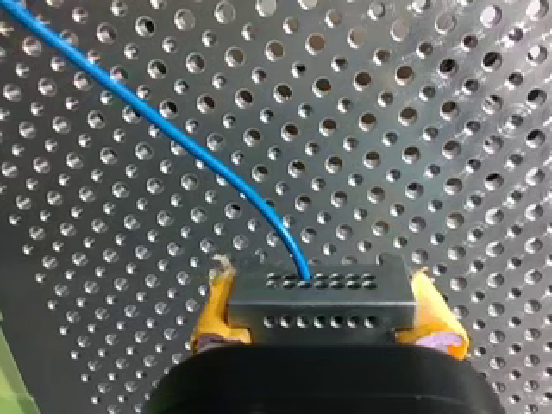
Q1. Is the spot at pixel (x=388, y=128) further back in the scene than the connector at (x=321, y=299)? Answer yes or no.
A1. Yes.

